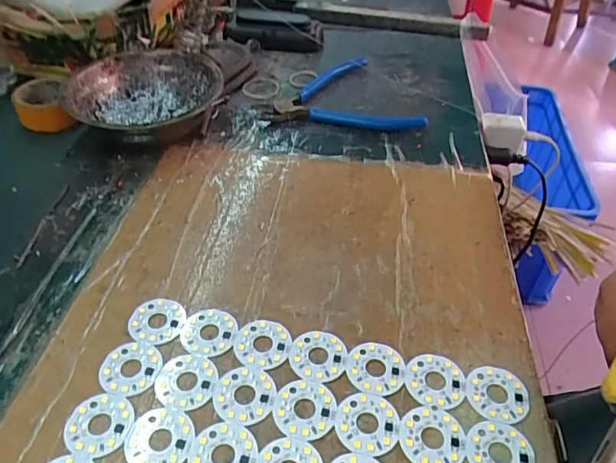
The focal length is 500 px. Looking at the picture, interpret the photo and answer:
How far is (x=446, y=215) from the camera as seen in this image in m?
0.354

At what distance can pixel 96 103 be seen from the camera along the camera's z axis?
42.9cm

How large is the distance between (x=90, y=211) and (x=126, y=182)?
1.44 inches

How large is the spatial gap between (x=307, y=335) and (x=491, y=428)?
0.102 metres

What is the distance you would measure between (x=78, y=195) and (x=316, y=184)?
6.92 inches

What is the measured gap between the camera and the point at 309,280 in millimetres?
303

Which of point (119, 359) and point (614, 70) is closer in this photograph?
point (119, 359)

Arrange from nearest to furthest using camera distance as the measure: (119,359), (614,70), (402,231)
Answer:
(119,359) < (402,231) < (614,70)

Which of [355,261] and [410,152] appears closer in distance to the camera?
[355,261]

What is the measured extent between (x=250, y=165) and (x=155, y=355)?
176 mm

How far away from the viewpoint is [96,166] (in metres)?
0.387

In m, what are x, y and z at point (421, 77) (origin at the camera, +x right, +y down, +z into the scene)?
(0.117, -0.159, 0.510)

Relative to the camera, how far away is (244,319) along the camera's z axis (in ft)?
0.920

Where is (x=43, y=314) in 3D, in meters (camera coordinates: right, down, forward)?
(-0.152, 0.048, 0.285)

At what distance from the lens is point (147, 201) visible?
355 millimetres

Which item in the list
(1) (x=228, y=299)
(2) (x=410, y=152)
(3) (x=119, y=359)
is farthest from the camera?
(2) (x=410, y=152)

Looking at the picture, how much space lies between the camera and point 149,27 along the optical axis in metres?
0.481

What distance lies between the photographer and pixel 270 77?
1.658 ft

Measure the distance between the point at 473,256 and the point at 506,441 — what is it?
12.5 cm

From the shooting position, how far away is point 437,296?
298 mm

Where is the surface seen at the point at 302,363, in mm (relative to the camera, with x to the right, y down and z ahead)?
(-3, 69, 260)

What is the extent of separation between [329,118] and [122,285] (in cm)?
23.3

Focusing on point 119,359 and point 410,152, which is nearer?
point 119,359
